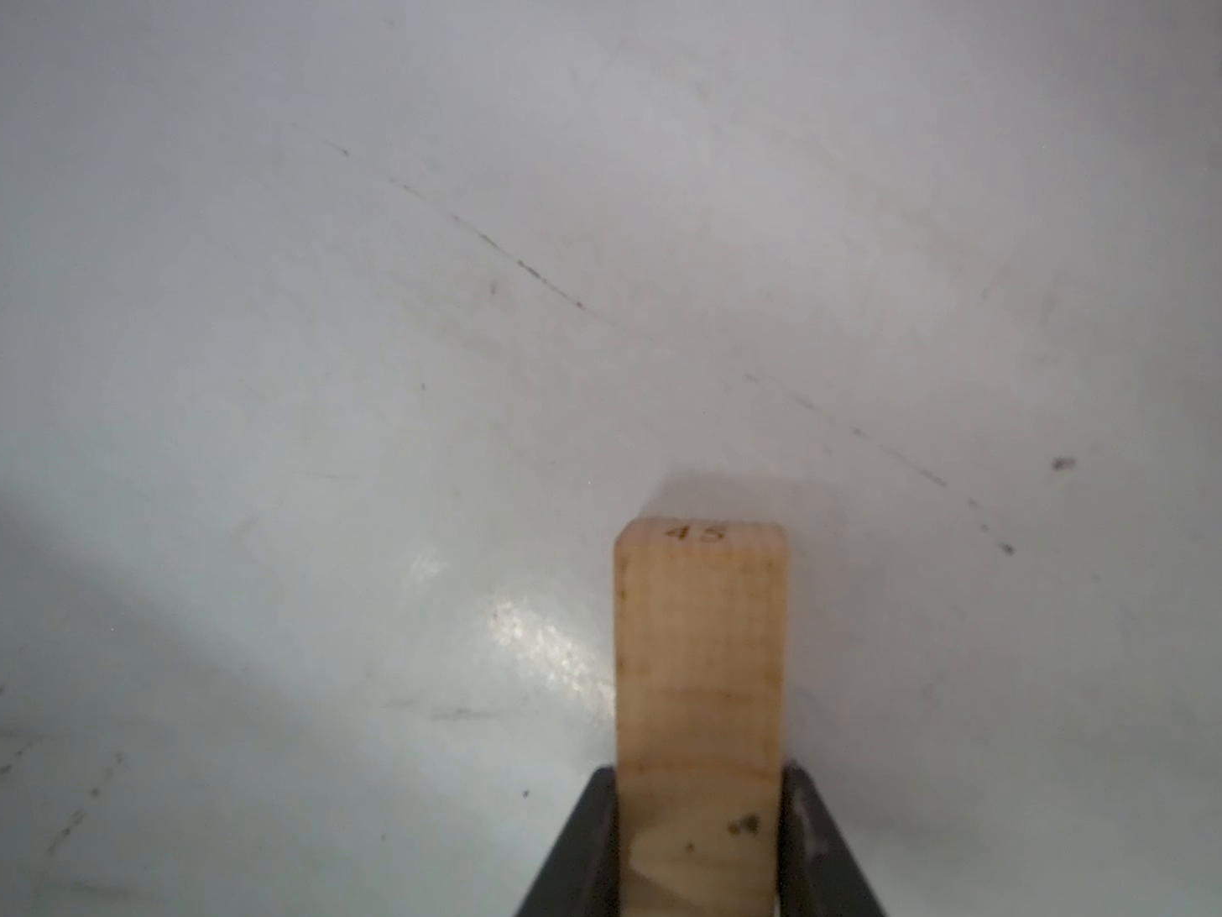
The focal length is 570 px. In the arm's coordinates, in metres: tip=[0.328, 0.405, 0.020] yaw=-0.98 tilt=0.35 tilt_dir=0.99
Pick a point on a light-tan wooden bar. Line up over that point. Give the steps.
Light-tan wooden bar: at (699, 664)
Going straight down, the gripper lands at: (689, 799)
Gap right in the image ≈ 0.003 m
Gap up in the image ≈ 0.028 m
Image right, in the arm's axes = (cos(yaw), sin(yaw)) = (cos(-0.98), sin(-0.98)) = (0.557, -0.830)
Image up, in the arm's axes = (-sin(yaw), cos(yaw)) = (0.830, 0.557)
Move = gap right × image right + gap up × image up = 0.003 × (0.557, -0.830) + 0.028 × (0.830, 0.557) = (0.025, 0.013) m
Goal = tip + move = (0.328, 0.405) + (0.025, 0.013) = (0.353, 0.418) m
Length of the move = √(0.025² + 0.013²) = 0.028 m
Lined up before the move (within 0.02 m)? 0.028 ≥ 0.02, so no
